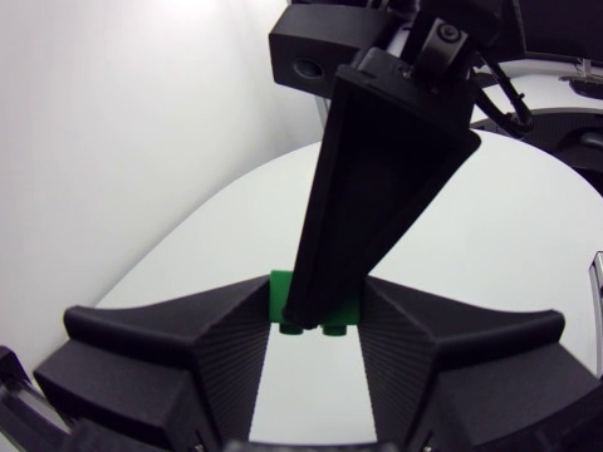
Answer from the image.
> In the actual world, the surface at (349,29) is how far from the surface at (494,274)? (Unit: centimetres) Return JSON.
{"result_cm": 35.7}
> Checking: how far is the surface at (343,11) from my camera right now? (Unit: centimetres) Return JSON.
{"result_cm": 10.5}
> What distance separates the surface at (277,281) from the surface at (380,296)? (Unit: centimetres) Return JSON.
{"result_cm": 4.2}
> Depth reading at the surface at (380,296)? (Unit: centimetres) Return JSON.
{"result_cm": 7.6}
